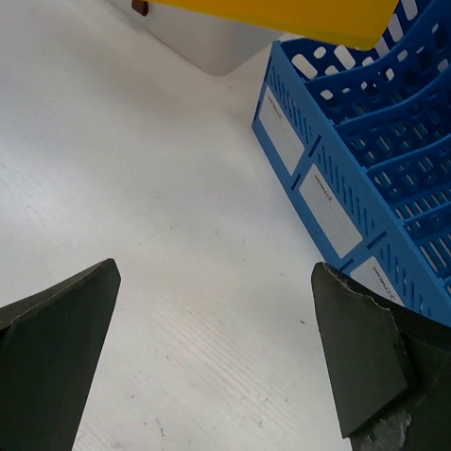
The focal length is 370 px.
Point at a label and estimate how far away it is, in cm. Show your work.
Location: (344, 237)
Endpoints: (305, 177), (352, 249)
Size in the image = sqrt((352 - 305)^2 + (249 - 177)^2) = 86 px
True size: about 8.6 cm
Depth = focal length * true size / size in the image = 370 * 8.6 / 86 = 37.0 cm
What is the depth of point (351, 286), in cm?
11.5
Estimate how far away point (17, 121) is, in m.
0.425
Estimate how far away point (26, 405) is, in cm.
8.5
